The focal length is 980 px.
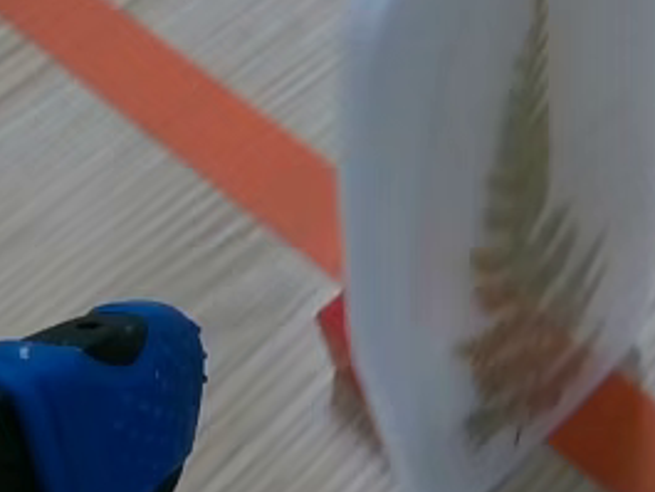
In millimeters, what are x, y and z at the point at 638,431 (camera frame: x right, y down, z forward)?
(54, 32, 162)

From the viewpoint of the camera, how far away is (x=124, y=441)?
102 millimetres

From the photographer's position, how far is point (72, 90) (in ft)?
0.742

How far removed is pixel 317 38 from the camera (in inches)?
8.89

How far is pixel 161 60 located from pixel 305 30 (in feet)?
0.105

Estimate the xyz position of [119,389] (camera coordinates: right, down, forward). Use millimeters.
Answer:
(-20, 14, 100)

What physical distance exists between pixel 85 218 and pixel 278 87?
49 millimetres

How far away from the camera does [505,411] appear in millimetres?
146

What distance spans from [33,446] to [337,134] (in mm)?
128

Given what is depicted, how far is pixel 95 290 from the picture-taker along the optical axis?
0.196m

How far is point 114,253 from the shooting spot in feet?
0.656

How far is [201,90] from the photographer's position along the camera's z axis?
0.221 meters

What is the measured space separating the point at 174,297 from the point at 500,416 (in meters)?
0.073

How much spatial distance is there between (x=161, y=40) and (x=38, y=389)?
15.3 cm

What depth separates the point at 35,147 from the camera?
0.716 feet

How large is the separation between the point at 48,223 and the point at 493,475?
0.104 meters

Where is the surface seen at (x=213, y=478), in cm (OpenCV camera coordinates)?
(-1.9, 4.0, 17.0)

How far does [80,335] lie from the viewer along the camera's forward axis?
4.00 inches
